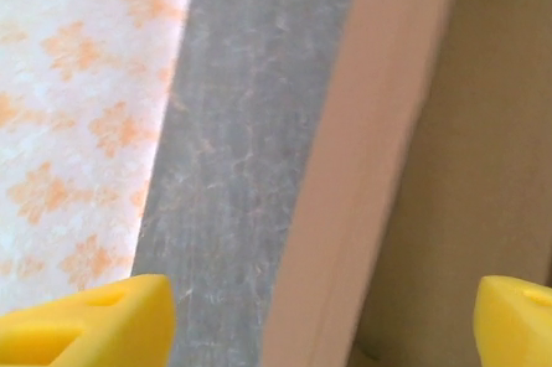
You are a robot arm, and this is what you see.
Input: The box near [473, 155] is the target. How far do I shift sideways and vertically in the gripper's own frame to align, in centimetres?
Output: Right: 9.2 cm; down: 7.9 cm
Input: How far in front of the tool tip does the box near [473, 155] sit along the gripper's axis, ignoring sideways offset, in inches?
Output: Around 7.6 in
